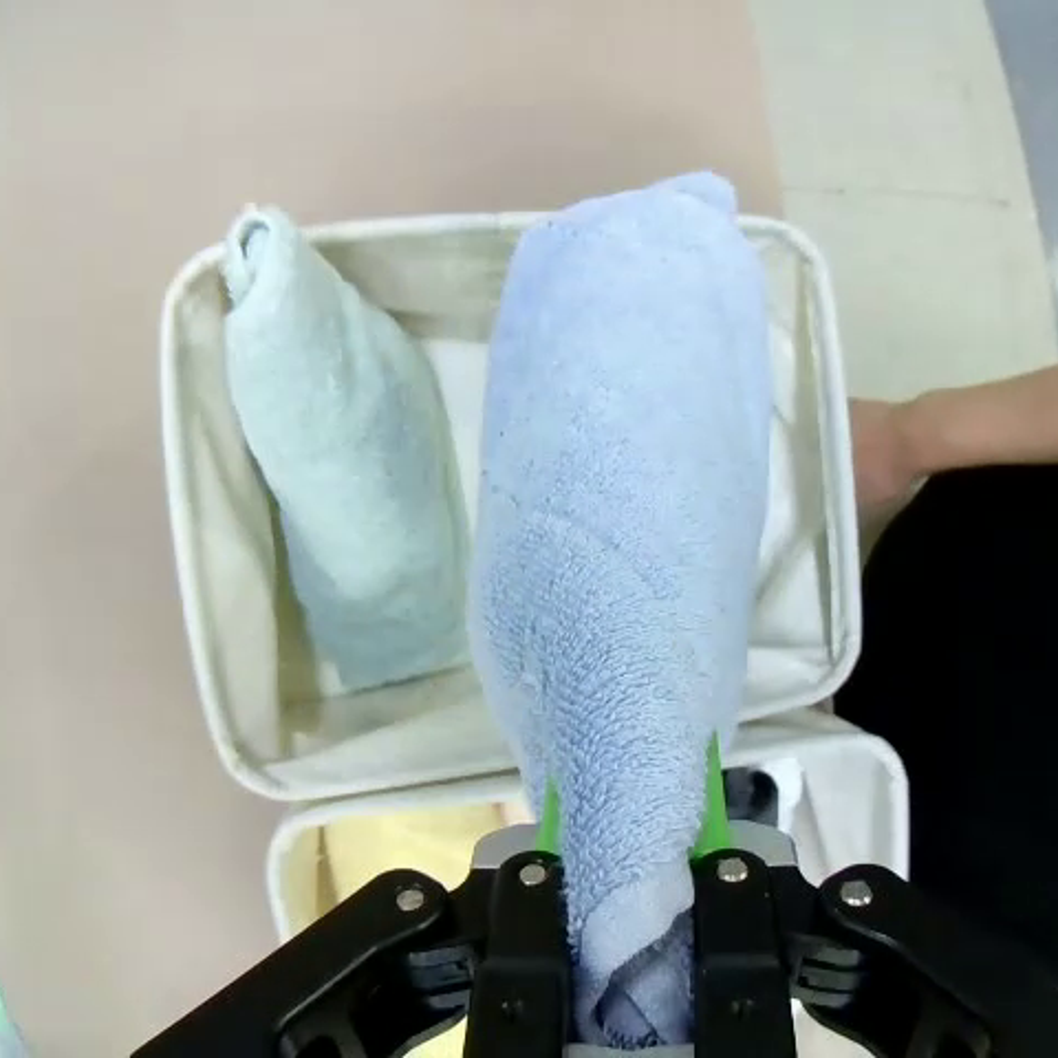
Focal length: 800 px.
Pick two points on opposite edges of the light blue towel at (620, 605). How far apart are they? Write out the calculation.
Real size ≈ 5.6 cm
Edge pixels: (472, 595), (747, 615)
Apparent size = √((747 − 472)² + (615 − 595)²) = 276 px
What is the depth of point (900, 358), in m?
1.462
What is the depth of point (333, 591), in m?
0.339
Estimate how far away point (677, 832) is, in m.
0.116
